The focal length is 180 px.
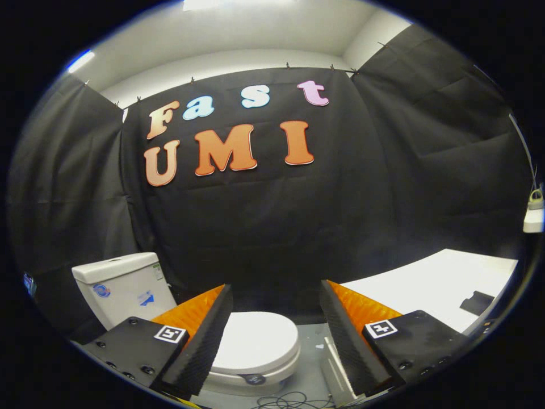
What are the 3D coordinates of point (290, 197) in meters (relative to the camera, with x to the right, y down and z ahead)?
(0.114, -0.047, 1.134)

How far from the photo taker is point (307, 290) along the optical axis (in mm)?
1124

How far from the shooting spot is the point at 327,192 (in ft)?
3.662

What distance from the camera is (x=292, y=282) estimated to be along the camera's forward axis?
1.134 meters

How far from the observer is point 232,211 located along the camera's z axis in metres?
1.159

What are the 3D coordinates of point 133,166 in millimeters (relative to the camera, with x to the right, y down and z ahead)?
(-1190, -375, 1187)

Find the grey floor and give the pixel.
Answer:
(312, 352)

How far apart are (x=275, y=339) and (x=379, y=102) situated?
1.664 m

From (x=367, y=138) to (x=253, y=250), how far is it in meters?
1.177

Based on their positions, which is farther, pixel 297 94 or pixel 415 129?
pixel 297 94

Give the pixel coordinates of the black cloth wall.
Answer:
(269, 227)

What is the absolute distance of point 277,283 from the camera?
3.747ft

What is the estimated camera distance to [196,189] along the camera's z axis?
1177mm

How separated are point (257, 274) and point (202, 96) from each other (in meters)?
1.648

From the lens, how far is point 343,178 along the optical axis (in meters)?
1.108

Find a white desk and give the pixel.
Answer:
(434, 284)

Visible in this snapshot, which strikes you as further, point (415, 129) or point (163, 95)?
point (163, 95)

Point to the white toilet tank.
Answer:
[125,287]

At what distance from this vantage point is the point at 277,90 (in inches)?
45.13

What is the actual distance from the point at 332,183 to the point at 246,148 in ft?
2.015

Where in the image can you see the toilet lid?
(255, 341)
